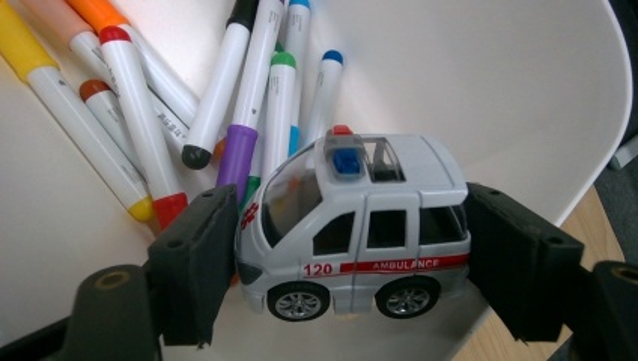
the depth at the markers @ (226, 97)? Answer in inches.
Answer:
7.3in.
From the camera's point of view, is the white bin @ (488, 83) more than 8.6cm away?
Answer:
Yes.
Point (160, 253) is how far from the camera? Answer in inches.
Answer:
2.5in.
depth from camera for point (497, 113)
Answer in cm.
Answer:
15.9cm.
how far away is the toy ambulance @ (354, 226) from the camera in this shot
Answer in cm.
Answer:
7.8cm.
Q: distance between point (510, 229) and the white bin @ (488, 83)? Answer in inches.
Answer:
4.3in.
